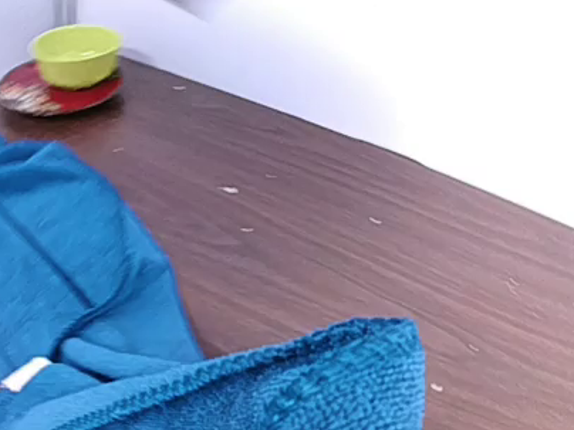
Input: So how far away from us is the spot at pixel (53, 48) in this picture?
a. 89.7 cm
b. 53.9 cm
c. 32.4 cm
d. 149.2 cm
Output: b
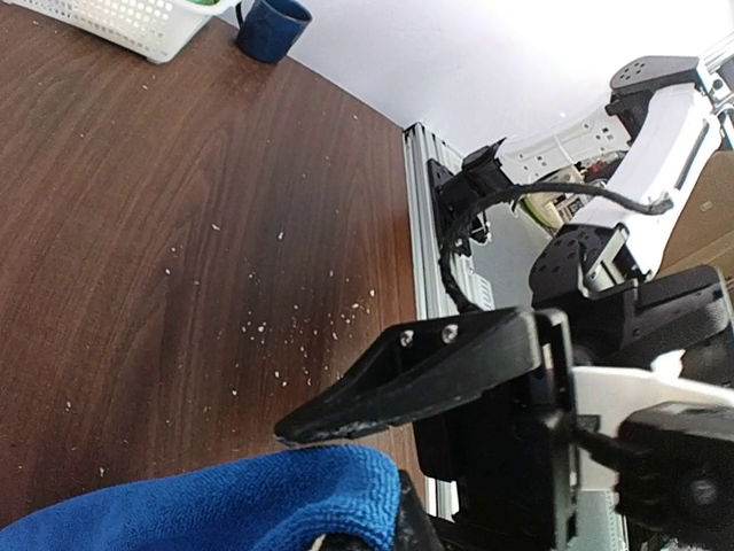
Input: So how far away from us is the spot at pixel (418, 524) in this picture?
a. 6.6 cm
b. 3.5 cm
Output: a
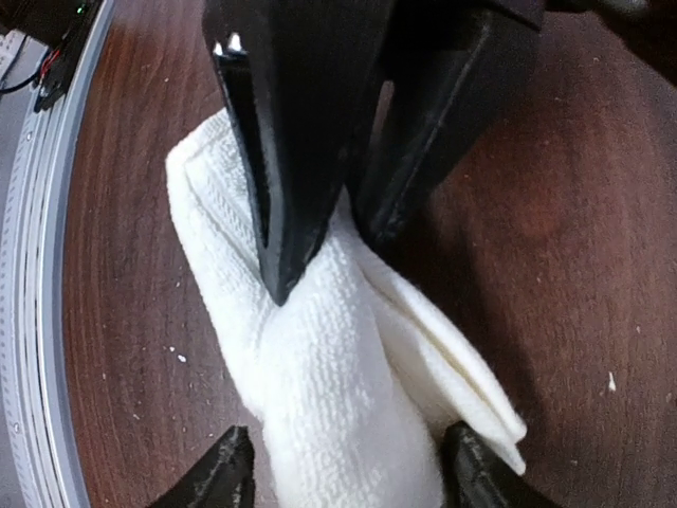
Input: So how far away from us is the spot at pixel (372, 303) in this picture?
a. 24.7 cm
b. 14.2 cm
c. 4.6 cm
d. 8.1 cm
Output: d
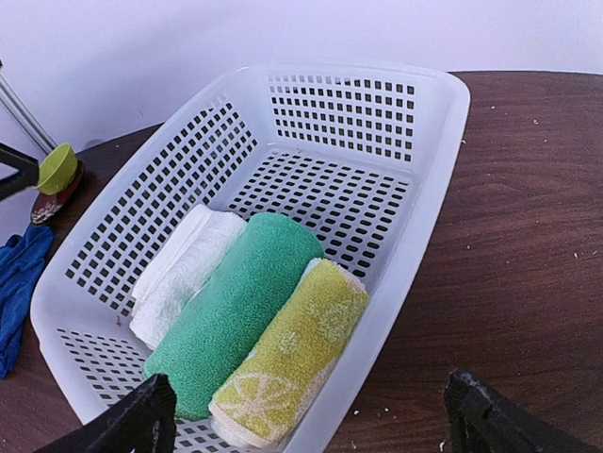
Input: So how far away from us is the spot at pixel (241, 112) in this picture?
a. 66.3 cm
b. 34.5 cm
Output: b
